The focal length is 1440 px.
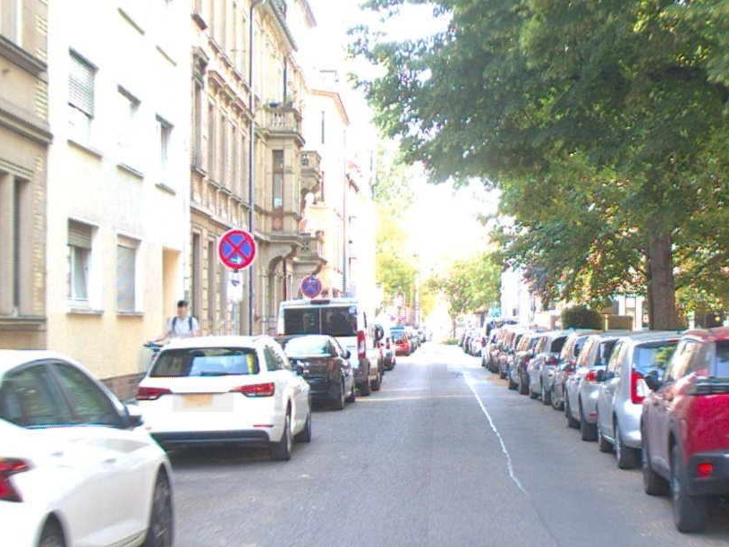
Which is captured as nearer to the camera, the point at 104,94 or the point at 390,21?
the point at 104,94

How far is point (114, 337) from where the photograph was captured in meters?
27.1

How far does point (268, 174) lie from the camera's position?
5200 cm

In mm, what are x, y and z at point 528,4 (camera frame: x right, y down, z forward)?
(2205, -3443, 19387)

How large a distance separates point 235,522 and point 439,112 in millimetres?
18491

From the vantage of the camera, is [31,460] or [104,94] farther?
[104,94]

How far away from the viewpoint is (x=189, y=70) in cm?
3491

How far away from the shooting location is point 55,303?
23102 mm

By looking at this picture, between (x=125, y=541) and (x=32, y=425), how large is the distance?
5.21 ft

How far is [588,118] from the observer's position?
28.4 m

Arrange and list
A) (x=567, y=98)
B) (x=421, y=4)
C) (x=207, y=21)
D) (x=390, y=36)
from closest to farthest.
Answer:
(x=421, y=4) < (x=567, y=98) < (x=390, y=36) < (x=207, y=21)

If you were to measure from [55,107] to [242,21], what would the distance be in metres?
23.2

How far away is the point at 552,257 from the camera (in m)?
54.4

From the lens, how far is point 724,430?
10708mm

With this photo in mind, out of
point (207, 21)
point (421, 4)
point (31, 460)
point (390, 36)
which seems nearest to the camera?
point (31, 460)

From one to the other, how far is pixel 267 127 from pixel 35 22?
30061 mm

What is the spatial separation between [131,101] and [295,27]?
33413 millimetres

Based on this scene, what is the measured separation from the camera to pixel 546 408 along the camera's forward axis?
28.3 metres

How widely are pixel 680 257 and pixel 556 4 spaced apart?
3638 centimetres

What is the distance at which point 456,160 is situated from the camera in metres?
29.6

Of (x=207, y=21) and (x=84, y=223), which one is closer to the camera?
(x=84, y=223)

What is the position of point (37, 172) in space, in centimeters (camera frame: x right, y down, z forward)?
(-488, -143, 2214)

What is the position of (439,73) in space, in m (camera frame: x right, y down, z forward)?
(1.46, -3.67, 27.96)
